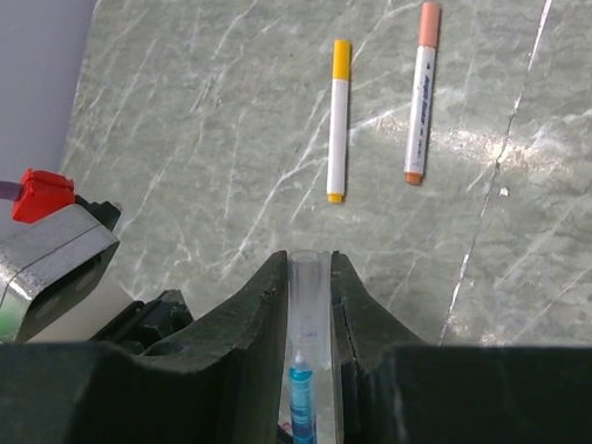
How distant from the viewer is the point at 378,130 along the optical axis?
1.084 feet

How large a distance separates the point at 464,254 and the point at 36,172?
239 millimetres

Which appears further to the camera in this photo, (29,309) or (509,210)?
(509,210)

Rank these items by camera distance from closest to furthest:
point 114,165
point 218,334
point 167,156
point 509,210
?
1. point 218,334
2. point 509,210
3. point 167,156
4. point 114,165

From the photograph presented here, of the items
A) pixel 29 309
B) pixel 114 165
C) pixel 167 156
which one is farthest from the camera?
pixel 114 165

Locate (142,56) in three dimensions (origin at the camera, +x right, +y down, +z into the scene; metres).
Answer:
(-0.163, -0.176, 0.496)

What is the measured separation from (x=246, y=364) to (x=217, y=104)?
1.260ft

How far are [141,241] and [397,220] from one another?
28.5 centimetres

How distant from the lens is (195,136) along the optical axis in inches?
17.43

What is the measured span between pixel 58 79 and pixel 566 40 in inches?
21.92

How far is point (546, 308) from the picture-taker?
26.3 cm

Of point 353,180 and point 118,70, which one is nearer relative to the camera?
point 353,180

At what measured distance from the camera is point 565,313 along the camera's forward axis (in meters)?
0.26

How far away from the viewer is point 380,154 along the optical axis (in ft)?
1.08

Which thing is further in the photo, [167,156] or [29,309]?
[167,156]

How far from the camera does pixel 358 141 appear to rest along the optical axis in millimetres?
340

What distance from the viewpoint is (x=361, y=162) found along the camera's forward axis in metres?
0.34

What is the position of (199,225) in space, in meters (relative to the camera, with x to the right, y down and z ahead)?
(-0.089, 0.003, 0.436)

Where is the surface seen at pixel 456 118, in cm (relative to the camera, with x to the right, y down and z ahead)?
(10.6, -6.8, 29.7)

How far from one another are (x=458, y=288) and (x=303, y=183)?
145 mm

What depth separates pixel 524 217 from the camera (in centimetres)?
27.1

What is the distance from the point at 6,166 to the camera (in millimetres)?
570

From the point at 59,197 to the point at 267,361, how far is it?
141mm
